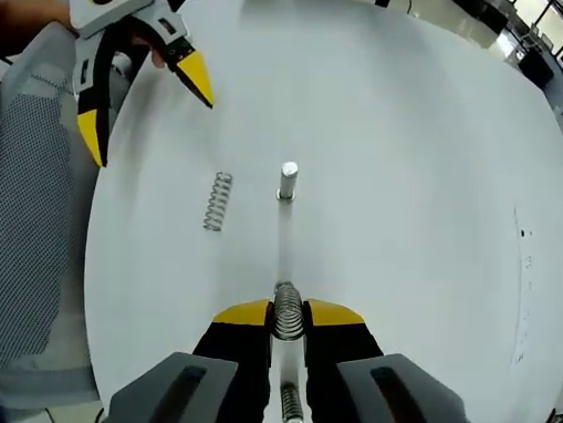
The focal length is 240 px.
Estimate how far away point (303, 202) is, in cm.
21.2
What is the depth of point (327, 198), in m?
0.214
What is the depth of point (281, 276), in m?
0.192
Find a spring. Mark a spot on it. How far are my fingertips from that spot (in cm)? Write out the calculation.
Where the fingertips would meet: pixel (287, 307), depth ≈ 12.5 cm
Spring: pixel (218, 200), depth ≈ 21.0 cm
Forward = object depth - fingertip depth = 21.0 - 12.5 = 8.5 cm
Right of the fingertips ≈ -6.0 cm
Down from the fingertips ≈ -6.1 cm
Total distance = √(forward² + right² + down²) = √(8.5² + (-6.0)² + (-6.1)²) = 12.1 cm
